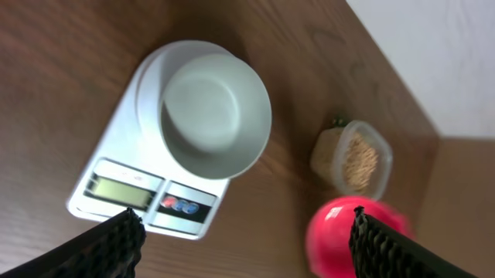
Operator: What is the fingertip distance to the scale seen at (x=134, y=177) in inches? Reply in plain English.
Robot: The scale lies roughly 7.9 inches from the fingertips.
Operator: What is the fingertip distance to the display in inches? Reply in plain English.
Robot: The display lies roughly 8.0 inches from the fingertips.
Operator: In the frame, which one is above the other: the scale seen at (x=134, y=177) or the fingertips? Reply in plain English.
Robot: The scale seen at (x=134, y=177) appears above the fingertips in the frame.
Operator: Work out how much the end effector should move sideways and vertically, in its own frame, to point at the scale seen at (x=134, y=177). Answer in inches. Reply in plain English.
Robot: The gripper should go 4.6 inches to the left and 3.0 inches down.
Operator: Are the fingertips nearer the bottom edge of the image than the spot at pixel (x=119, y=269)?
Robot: No.
